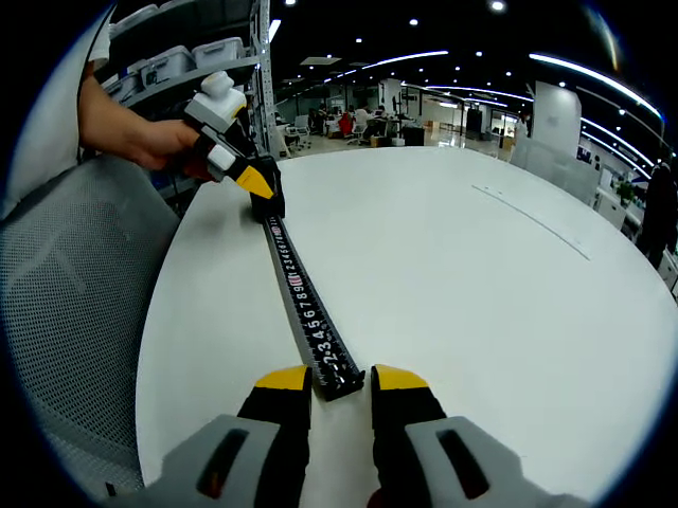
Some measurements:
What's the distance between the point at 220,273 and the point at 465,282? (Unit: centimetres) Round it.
About 25 cm
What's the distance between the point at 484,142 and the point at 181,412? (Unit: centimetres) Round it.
About 676 cm
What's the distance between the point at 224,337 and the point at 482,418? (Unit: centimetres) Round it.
About 19 cm
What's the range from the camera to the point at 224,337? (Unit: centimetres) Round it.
About 15 cm
